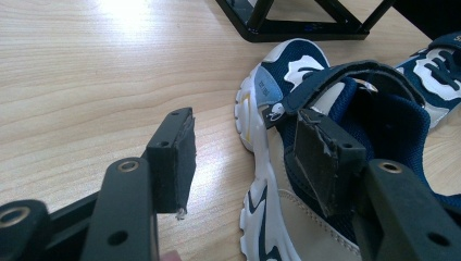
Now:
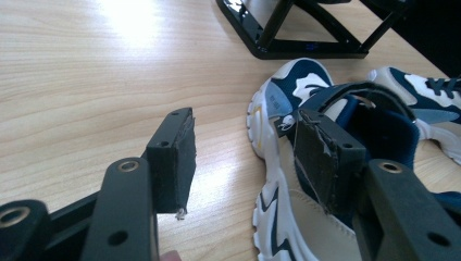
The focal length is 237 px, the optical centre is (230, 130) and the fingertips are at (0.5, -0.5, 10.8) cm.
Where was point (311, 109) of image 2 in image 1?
[304, 96]
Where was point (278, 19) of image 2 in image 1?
out of view
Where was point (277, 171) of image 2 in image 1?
[266, 167]
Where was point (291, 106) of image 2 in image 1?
[282, 92]
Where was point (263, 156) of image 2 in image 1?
[252, 149]
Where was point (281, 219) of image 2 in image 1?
[269, 222]
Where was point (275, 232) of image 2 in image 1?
[263, 237]
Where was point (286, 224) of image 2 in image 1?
[275, 229]
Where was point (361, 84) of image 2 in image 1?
[361, 64]
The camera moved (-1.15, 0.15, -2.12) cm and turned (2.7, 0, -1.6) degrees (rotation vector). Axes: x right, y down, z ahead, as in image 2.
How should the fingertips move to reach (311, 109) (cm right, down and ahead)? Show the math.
Same point in image 1: (304, 96)
Lens distortion: small
Corrected for the turn = (304, 96) rotated by (-2.7, 0, 1.6) degrees = (304, 109)
Shift in x = 304 - 311 = -7 px, too small to triangulate
Depth by eye ≈ 14.7 cm
Right of the camera = (x - centre x) · depth / focal length = (311 - 230) · 14.7 / 237 = 5.0 cm
Down from the camera = (y - centre y) · depth / focal length = (109 - 130) · 14.7 / 237 = -1.3 cm
Offset = (right, down, depth) - fingertips = (5.0, -1.3, 14.7) - (0.5, -0.5, 10.8) = (4.5, -0.8, 3.9) cm
Between the fingers? no
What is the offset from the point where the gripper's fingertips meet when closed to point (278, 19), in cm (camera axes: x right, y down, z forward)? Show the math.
Same point in image 1: out of view, so can't triangulate
Depth by eye ≈ 27.4 cm
Right of the camera ≈ 5.6 cm
Down from the camera ≈ -13.0 cm
Offset = (right, down, depth) - fingertips = (5.6, -13.0, 27.4) - (0.5, -0.5, 10.8) = (5.1, -12.5, 16.6) cm
Between the fingers? no
